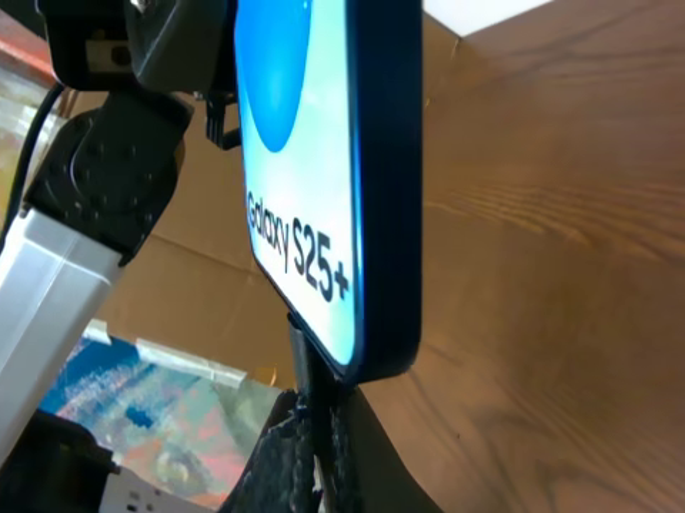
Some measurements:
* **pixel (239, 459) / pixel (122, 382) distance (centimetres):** 31.4
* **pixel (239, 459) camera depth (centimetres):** 101.8
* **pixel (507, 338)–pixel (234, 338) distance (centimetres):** 57.3
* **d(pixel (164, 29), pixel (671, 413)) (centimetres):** 42.6
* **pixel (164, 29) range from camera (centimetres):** 10.2
